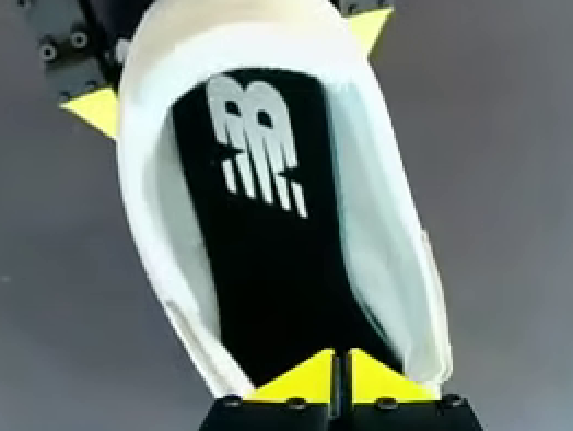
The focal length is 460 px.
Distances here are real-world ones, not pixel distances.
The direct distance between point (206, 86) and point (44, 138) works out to 9.3 cm.
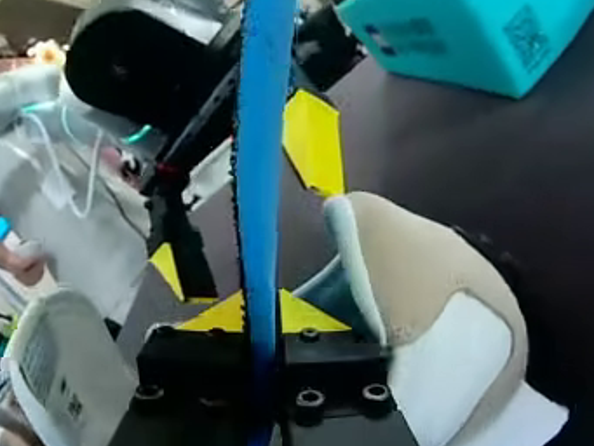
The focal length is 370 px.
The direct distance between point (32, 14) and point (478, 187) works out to 687.9 cm.
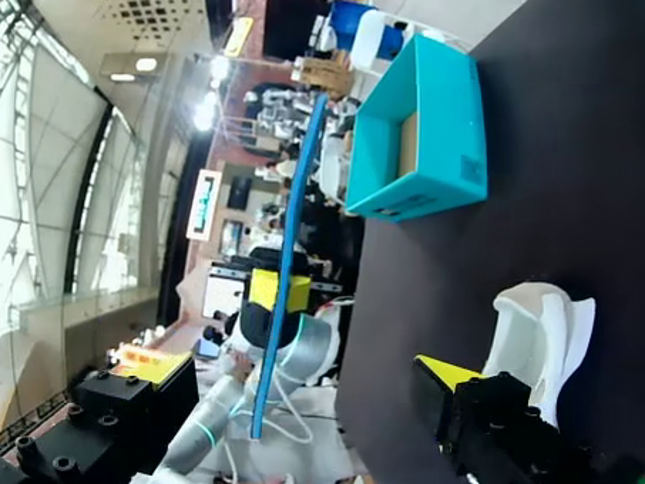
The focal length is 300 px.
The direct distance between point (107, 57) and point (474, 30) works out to 631.6 cm.
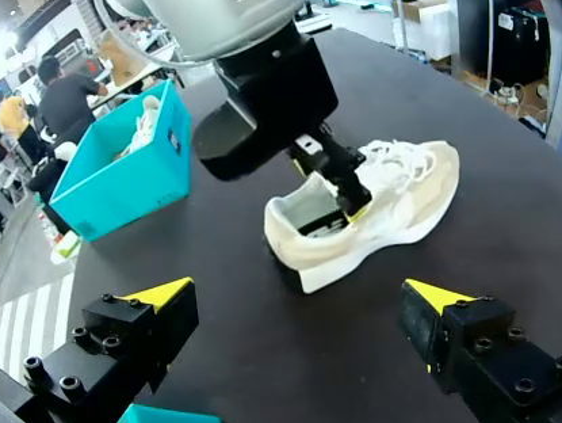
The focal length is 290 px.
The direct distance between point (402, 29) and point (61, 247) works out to 256.8 cm.
